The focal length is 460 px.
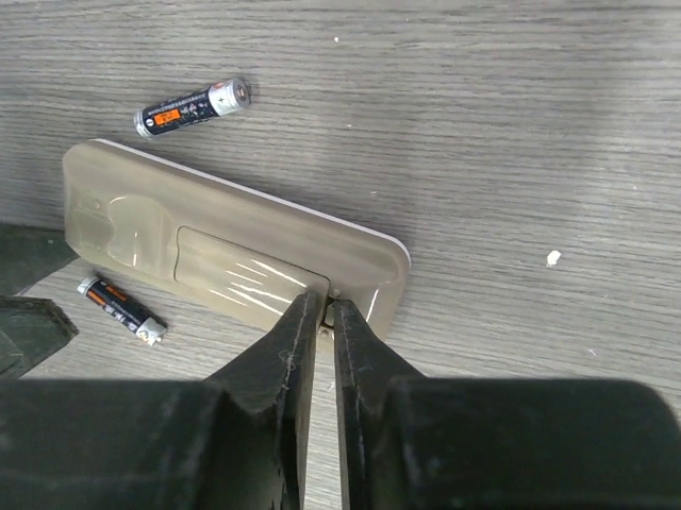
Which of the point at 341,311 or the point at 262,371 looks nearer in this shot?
the point at 262,371

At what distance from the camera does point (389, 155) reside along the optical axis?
0.15m

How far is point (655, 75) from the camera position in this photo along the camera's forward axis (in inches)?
4.79

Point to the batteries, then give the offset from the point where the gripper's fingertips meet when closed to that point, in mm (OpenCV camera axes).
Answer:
[194, 106], offset (-43, -66, 2)

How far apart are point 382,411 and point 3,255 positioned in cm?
20.3

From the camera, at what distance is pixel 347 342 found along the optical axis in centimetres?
10.3

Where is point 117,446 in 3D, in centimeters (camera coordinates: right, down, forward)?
(-1.5, 1.3, 3.1)

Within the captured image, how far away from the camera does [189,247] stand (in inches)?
6.28

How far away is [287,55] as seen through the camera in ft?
0.48

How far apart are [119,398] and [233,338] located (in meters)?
0.17

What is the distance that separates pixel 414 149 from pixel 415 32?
0.03m

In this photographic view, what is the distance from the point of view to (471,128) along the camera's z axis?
5.48 inches

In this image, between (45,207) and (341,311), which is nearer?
(341,311)

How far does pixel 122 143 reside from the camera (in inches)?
6.91

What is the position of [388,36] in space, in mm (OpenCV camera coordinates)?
(14, -64, 135)

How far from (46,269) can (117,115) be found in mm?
77

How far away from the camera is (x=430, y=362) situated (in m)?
0.18

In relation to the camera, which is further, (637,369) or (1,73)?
(1,73)
